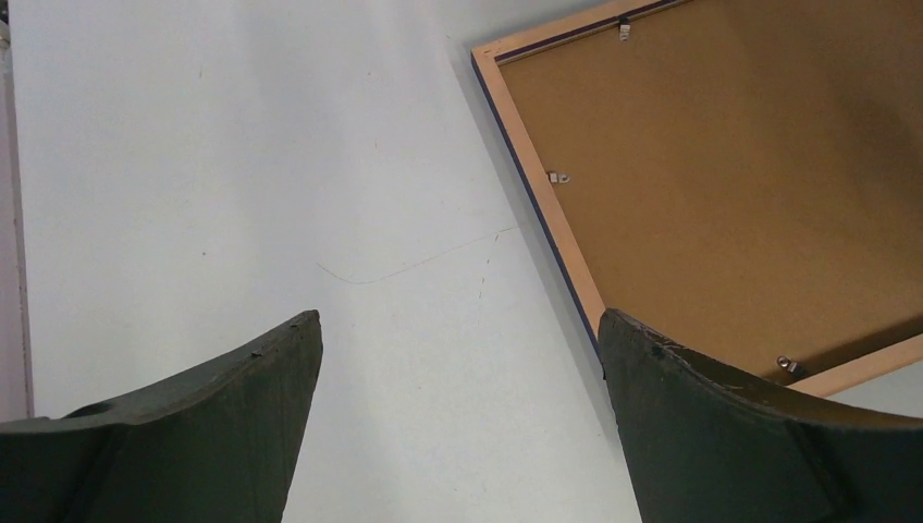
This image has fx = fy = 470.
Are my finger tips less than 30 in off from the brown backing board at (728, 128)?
Yes.
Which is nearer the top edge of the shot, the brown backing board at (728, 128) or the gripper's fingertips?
The brown backing board at (728, 128).
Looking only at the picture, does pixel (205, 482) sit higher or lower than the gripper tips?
Lower.
